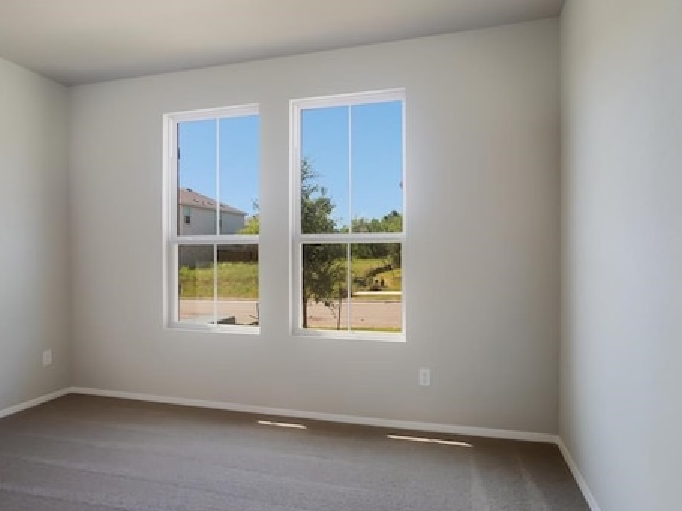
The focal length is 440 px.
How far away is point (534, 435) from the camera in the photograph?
120 inches

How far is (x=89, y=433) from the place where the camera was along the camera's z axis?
10.1 feet

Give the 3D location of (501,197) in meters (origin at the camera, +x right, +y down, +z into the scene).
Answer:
(1.10, -0.41, 3.07)

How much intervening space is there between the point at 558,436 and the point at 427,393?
0.87 metres

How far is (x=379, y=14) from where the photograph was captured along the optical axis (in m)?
2.83

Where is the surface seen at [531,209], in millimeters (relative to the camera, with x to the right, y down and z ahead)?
(1284, -318, 3027)

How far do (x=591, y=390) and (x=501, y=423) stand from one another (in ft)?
3.11

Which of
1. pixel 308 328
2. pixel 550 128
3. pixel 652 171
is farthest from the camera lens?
pixel 308 328

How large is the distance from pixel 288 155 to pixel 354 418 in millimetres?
2108

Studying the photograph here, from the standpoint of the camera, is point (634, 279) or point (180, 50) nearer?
point (634, 279)

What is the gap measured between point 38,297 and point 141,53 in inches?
89.3

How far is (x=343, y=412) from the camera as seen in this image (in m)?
3.36

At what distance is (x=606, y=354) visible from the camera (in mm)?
2048

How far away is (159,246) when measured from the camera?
378 centimetres

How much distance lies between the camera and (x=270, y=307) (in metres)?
3.50

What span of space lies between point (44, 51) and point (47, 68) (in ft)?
1.18

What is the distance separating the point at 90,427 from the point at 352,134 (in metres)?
2.98

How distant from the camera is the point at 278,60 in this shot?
3.46 meters

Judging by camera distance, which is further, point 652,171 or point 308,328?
point 308,328

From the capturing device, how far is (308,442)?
2966 millimetres

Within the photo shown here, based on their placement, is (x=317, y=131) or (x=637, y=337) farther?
(x=317, y=131)

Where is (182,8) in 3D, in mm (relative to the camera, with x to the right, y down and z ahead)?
(-1011, -1566, 2691)

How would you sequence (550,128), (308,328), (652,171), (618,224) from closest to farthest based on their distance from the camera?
(652,171) < (618,224) < (550,128) < (308,328)
